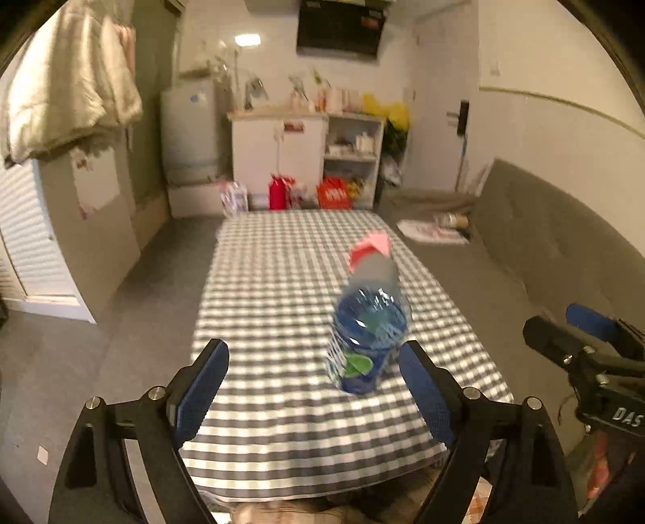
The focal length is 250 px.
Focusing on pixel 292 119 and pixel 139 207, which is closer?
pixel 139 207

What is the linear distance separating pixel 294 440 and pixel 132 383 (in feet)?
2.743

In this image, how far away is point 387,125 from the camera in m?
1.773

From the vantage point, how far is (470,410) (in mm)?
61

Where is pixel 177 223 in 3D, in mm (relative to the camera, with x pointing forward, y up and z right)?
(1704, 407, -1056)

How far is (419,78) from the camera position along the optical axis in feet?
4.956

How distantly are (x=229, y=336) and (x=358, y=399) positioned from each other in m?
0.175

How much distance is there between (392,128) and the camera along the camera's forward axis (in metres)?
1.781

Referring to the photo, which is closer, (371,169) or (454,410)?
(454,410)

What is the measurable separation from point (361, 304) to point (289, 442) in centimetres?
15.0

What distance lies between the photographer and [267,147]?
169.5 centimetres

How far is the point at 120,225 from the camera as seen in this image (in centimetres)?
107.2

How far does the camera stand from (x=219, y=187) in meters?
1.724

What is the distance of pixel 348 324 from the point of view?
20.5cm

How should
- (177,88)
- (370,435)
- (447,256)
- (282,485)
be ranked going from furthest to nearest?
(177,88)
(447,256)
(370,435)
(282,485)

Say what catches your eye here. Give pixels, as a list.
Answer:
- clear blue plastic cup [369,339]

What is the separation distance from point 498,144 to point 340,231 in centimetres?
118.0

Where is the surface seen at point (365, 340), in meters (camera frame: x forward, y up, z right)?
(0.198, -0.054, 0.043)
